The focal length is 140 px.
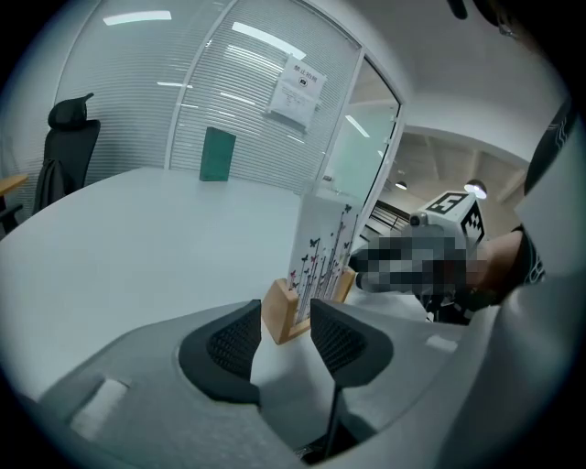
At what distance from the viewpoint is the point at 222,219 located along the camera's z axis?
1.031 ft

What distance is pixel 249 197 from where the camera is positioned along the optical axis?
0.543 m

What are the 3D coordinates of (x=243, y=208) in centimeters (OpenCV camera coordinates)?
(-15.0, -7.6, 41.4)

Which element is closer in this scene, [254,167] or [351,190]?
[254,167]

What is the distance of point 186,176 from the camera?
1.907 feet

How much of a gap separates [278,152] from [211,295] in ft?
3.242

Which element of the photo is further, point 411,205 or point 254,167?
point 411,205

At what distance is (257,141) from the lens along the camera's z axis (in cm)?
79.8

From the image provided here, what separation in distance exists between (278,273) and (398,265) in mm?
167

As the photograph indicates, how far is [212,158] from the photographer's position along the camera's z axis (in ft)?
1.839

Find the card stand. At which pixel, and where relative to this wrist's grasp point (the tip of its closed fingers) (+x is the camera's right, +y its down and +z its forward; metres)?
(316,265), offset (0.016, -0.023, 0.018)

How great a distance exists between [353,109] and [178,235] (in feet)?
7.945

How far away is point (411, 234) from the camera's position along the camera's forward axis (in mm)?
169

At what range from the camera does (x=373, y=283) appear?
0.133 meters

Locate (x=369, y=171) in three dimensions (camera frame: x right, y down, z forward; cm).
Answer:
(103.5, -80.9, 160.5)

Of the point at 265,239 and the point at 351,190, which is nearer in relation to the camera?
the point at 265,239

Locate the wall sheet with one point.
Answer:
(297, 89)

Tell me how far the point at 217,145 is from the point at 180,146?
312mm

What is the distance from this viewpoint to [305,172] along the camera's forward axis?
1065mm
